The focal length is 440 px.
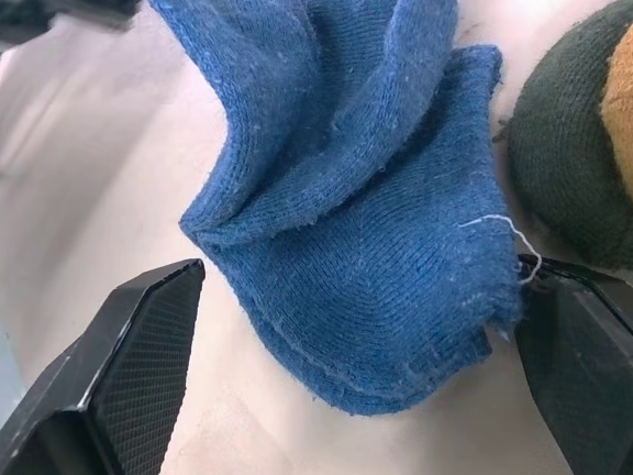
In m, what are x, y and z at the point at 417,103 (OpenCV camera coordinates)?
(0.020, -0.027, 0.086)

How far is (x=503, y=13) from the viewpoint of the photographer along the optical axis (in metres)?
0.115

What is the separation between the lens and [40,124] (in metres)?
0.251

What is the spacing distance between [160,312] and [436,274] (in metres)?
0.051

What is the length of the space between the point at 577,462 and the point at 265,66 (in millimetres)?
94

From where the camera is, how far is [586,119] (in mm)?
81

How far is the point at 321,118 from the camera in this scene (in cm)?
10.8

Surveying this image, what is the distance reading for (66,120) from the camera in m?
0.237

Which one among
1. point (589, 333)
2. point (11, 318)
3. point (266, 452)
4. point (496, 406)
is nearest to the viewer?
point (589, 333)

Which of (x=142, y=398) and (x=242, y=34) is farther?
(x=242, y=34)

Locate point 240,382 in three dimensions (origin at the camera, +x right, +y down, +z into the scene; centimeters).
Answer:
(-2.3, 4.4, 13.3)

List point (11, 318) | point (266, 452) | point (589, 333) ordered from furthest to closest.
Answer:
point (11, 318) → point (266, 452) → point (589, 333)

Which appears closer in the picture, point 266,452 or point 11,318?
point 266,452

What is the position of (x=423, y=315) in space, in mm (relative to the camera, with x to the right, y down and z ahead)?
(20, 14, 80)

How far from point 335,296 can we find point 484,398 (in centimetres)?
3.9

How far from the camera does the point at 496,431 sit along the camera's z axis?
91 mm

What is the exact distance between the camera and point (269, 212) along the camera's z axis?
0.095 m

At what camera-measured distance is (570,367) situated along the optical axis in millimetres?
71

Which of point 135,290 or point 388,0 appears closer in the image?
point 135,290

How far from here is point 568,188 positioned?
0.287ft

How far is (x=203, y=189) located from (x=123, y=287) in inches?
1.10

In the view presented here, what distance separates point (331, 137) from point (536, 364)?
63mm
